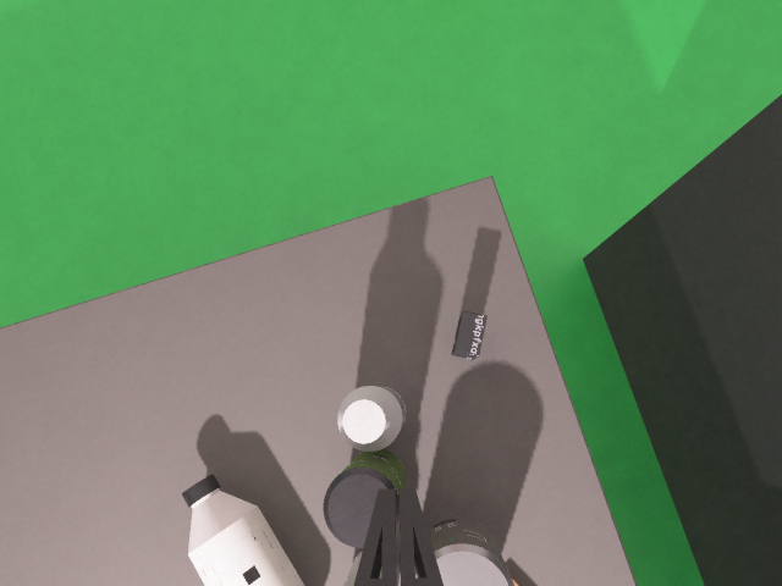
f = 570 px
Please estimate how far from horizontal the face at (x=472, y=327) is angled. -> 0 deg.
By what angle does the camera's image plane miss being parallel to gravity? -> 80 deg.
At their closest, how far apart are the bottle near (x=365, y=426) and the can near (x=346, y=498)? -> 6 millimeters.
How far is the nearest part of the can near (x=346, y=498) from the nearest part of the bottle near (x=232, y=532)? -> 69 millimeters.
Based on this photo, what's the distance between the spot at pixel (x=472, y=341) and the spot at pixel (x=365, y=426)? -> 125 millimeters.
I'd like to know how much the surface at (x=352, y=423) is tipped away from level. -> 0 deg.
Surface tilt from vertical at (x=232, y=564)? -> 79 deg.
